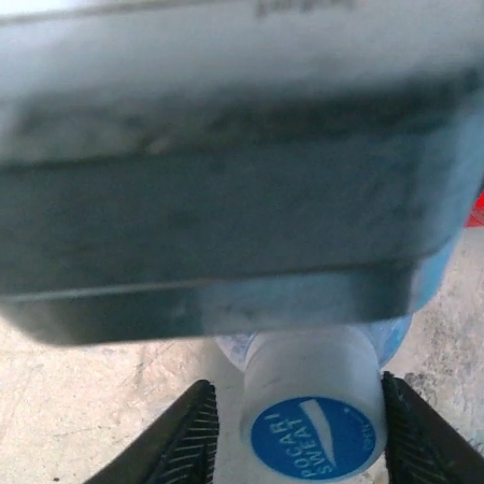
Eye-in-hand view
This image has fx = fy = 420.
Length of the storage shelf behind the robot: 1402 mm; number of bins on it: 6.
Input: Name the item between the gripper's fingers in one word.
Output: Bottle
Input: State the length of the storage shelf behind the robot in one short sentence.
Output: The storage shelf behind the robot is 1402 mm long.
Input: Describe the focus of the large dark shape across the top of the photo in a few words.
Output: Blurry and out of focus
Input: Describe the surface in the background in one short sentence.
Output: It is a pale, worn surface with dark specks and stains.
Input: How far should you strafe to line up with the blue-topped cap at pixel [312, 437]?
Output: right: 0.3 cm
